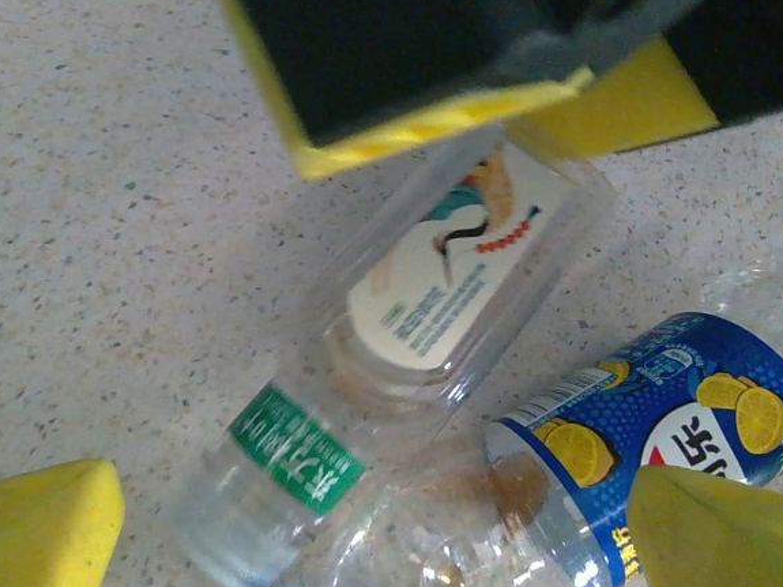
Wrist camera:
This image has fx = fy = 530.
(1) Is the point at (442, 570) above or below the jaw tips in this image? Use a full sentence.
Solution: The point at (442, 570) appears below the jaw tips in the image.
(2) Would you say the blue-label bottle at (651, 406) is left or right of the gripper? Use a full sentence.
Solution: In this image, the blue-label bottle at (651, 406) sits on the gripper's right.
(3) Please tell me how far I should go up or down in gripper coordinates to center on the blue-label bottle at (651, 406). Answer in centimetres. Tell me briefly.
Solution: It's 2.2cm down.
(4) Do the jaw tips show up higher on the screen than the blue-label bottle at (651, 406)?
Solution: No.
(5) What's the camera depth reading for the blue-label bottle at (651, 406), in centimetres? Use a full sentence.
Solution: In camera coordinates, the blue-label bottle at (651, 406) has a depth of 14.8cm.
